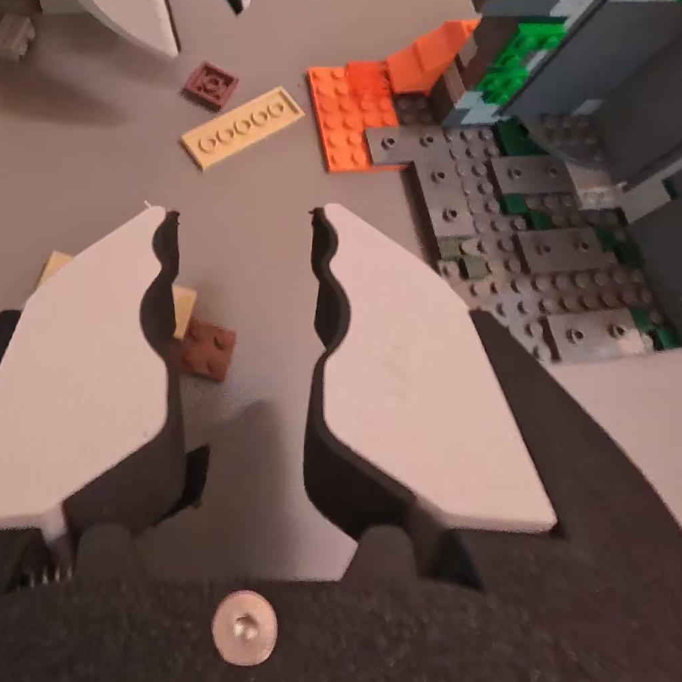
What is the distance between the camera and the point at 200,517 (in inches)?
6.35

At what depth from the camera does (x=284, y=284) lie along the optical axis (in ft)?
0.61

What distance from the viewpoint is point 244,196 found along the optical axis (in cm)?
18.8

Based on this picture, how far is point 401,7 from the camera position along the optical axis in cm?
23.2

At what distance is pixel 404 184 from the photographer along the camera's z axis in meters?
0.21

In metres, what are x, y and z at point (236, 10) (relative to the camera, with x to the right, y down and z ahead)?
(-0.035, -0.111, 0.161)

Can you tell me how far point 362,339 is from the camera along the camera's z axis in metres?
0.09

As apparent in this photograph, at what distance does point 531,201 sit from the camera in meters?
0.22

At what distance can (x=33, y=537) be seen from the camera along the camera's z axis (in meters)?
0.06

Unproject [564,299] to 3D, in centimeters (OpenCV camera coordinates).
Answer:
(7.6, -1.9, 21.0)

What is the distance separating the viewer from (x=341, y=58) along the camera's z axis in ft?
0.71
